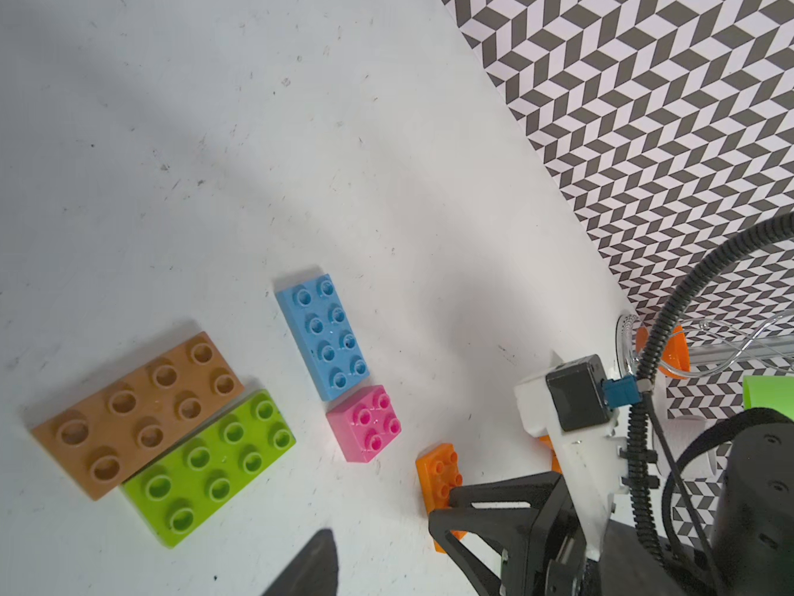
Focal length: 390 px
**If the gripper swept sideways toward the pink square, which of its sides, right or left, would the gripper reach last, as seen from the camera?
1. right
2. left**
2

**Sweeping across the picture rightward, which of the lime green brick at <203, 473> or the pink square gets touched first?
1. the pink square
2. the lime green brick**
2

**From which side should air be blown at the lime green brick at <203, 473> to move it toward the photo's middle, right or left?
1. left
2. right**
1

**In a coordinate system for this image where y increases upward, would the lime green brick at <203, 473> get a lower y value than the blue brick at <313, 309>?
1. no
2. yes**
2

